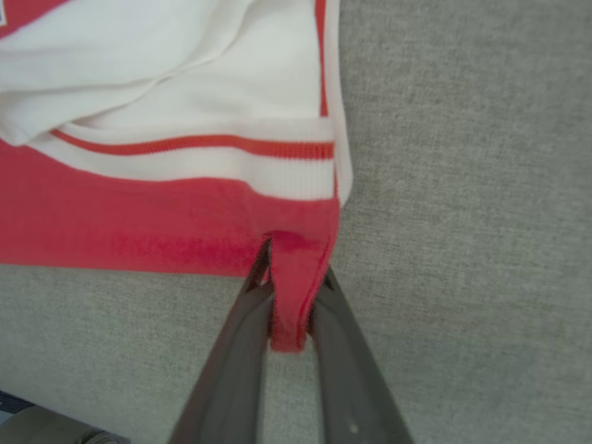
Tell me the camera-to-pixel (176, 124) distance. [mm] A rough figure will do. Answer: 90 mm
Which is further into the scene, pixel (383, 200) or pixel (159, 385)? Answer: pixel (159, 385)
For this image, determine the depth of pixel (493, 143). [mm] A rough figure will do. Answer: 95 mm
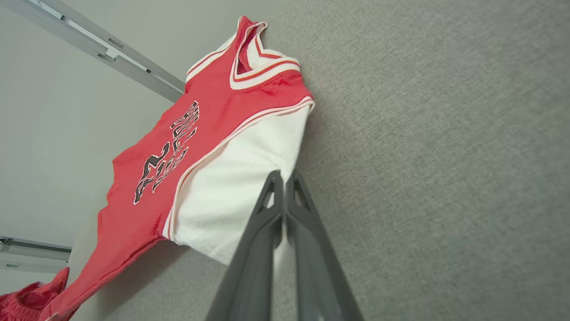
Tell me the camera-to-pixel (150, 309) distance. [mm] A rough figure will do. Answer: 235 mm
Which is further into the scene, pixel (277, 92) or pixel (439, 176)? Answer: pixel (277, 92)
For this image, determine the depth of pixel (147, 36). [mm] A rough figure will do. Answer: 605 mm
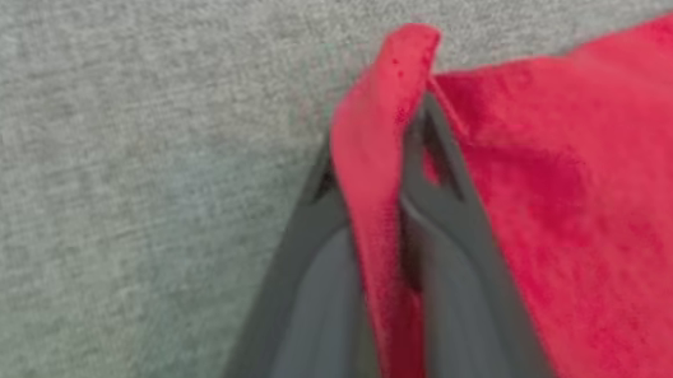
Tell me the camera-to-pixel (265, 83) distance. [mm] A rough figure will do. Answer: 100 mm
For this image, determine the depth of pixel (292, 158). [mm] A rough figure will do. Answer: 99 mm
